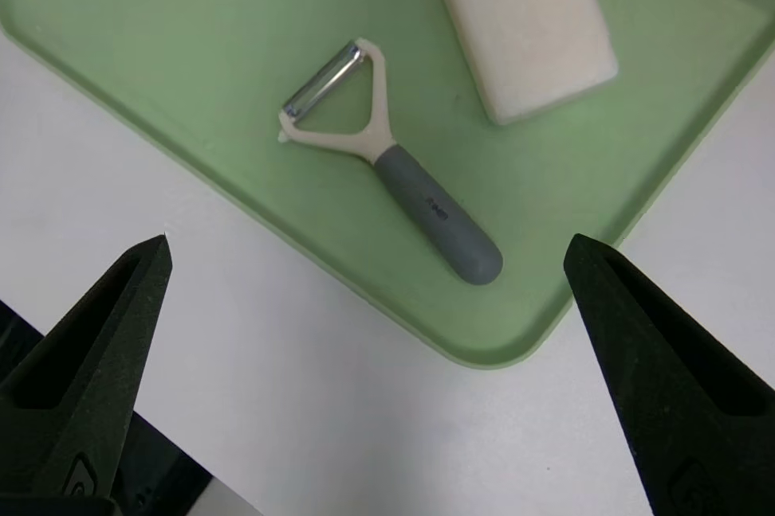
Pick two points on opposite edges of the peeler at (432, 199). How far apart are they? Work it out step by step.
True size ≈ 14.5 cm
Edge pixels: (315, 75), (500, 270)
Apparent size = √((500 - 315)² + (270 - 75)²) = 269 px
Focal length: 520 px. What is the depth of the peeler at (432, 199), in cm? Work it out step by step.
Distance from the camera = focal length × true size / apparent size = 520 × 14.5 / 269 = 28.0 cm
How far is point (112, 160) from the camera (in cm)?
31.4
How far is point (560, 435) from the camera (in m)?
0.27
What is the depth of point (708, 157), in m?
0.26
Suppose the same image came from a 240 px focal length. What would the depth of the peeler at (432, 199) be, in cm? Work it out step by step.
Distance from the camera = focal length × true size / apparent size = 240 × 14.5 / 269 = 12.9 cm
